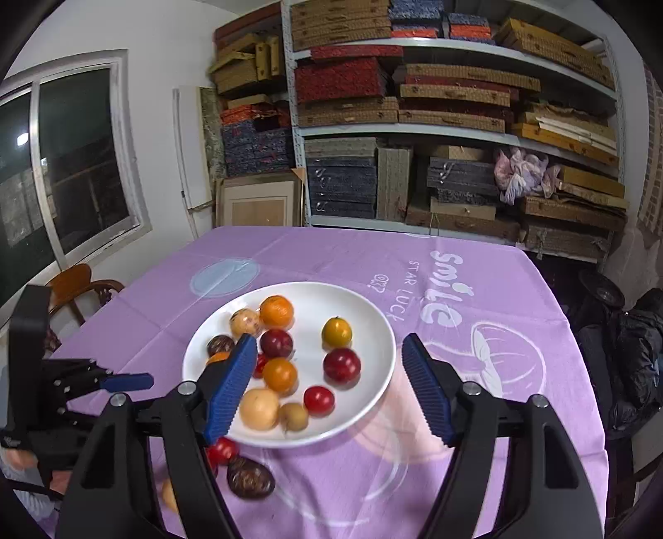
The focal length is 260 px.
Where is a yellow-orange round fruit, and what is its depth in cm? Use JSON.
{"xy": [279, 373], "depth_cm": 24.2}
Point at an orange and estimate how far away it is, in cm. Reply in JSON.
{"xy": [277, 311], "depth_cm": 32.9}
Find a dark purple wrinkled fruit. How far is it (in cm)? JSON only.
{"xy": [249, 479], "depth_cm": 15.6}
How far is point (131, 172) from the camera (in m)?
1.04
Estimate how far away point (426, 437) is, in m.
0.19
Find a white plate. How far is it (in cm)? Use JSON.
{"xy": [316, 302], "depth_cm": 37.6}
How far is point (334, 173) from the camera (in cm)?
131.4
